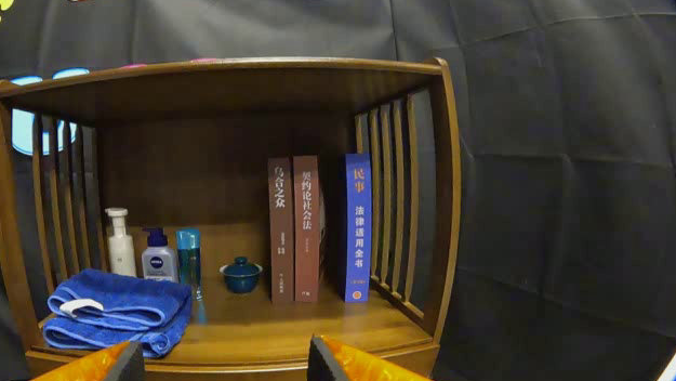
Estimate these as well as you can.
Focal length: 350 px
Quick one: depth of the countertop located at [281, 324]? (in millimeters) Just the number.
468
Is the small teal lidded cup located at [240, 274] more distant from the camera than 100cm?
no
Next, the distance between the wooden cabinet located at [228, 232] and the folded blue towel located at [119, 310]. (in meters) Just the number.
0.339
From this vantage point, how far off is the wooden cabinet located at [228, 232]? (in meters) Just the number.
0.681
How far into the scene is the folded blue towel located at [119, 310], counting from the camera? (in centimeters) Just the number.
35.4
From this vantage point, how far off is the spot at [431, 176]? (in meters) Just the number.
1.003
